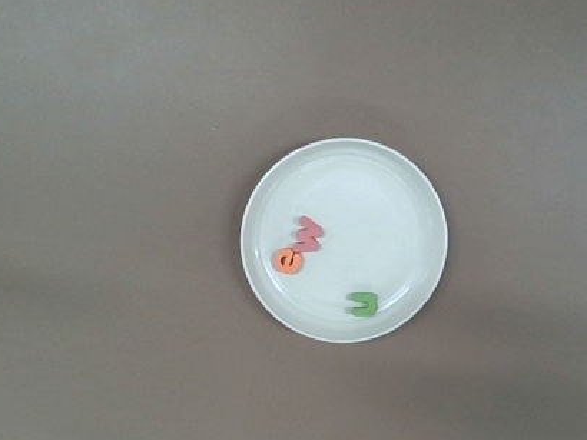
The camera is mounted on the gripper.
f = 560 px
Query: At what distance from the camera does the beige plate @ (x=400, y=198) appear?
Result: 53.4 cm
